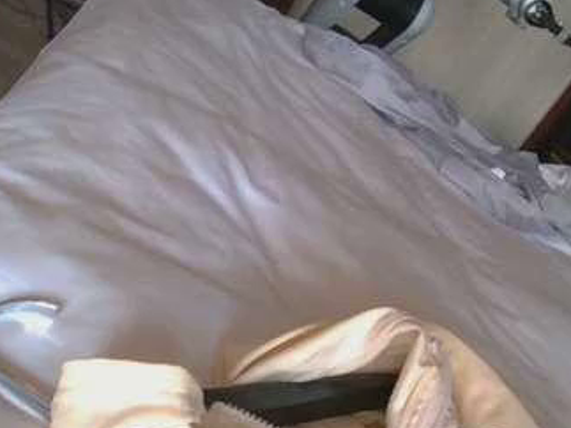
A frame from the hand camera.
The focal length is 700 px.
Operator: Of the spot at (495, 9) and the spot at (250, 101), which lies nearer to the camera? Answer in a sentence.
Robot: The nearer one is the spot at (250, 101).
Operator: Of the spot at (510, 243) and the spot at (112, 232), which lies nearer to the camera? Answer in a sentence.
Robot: The nearer one is the spot at (112, 232).
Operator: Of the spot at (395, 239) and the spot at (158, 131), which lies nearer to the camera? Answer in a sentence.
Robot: The nearer one is the spot at (158, 131).
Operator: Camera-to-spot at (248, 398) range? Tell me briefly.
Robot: 38.0 centimeters.
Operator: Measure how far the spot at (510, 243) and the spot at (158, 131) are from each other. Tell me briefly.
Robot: Roughly 61.1 centimeters.
